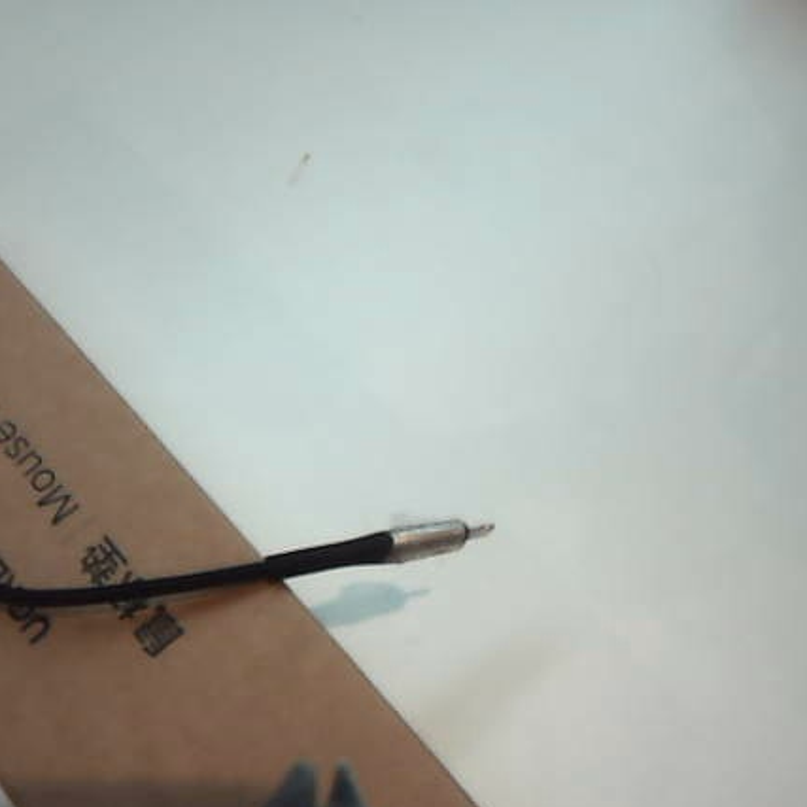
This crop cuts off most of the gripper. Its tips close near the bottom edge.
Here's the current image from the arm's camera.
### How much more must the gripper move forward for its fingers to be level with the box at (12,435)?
Close to 10.7 cm.

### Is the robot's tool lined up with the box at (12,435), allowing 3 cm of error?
No

